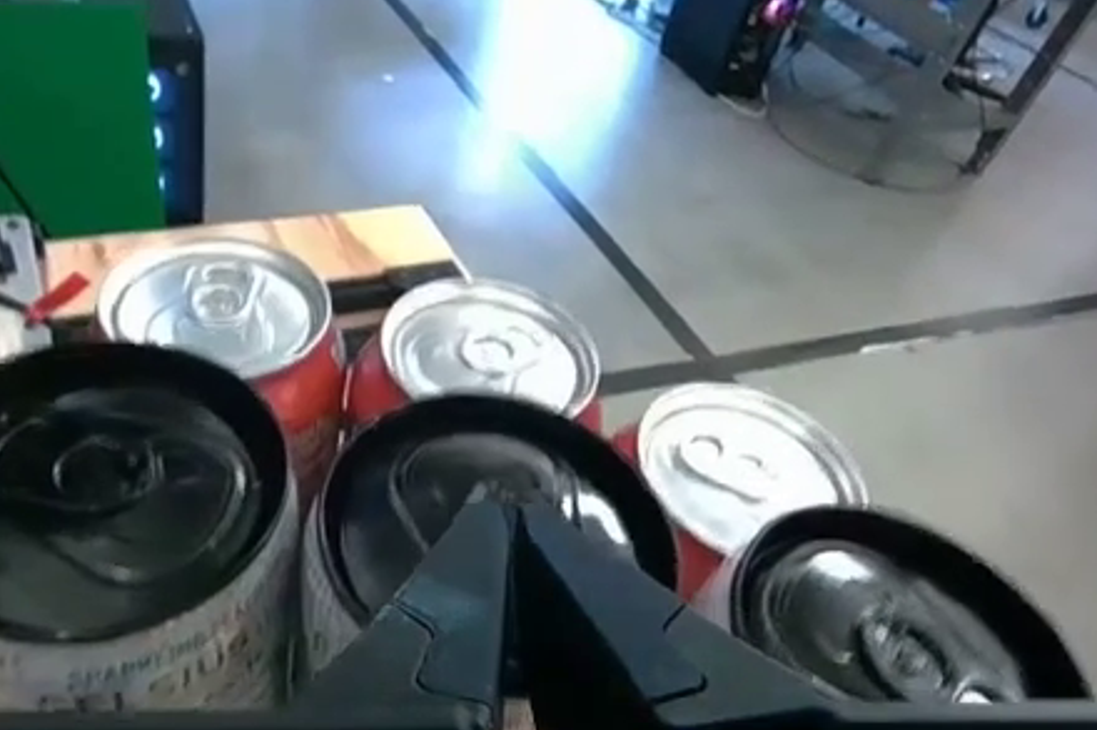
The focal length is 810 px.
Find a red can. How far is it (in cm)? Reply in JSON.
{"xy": [479, 337], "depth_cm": 20.4}
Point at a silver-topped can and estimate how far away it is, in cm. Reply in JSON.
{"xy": [739, 459], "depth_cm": 19.3}
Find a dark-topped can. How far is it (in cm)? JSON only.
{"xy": [91, 497], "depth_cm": 11.3}
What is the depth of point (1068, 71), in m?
3.986
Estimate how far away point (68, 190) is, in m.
1.409
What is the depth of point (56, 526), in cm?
10.9
